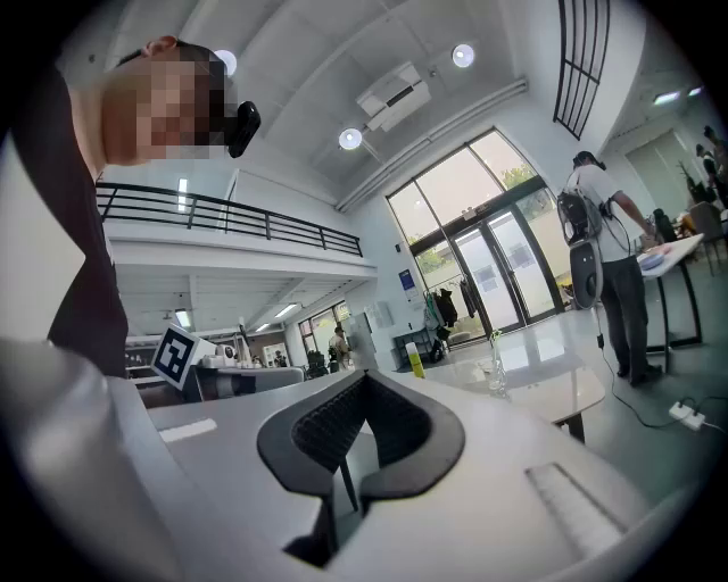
Q: Find the depth of the cup seen at (496, 377).
a) 0.99 m b) 3.46 m c) 0.53 m d) 1.85 m
A: c)
Q: In terms of depth, which comes first from the camera: the point at (304, 167) or the point at (505, 194)?
a) the point at (304, 167) b) the point at (505, 194)
A: b)
Q: Depth reading at the point at (263, 283)?
a) 3.23 m b) 1.63 m
A: a)
Q: please estimate depth for the point at (246, 154)
a) 5.48 m b) 2.78 m
A: b)
Q: Compute the norm of the vector from the point at (469, 358) to the cup seen at (496, 377).
a) 4.68 m b) 2.70 m
A: b)
Q: How far does the point at (469, 358) lie from the point of view of this shot?
a) 5.82 m b) 2.68 m
A: b)
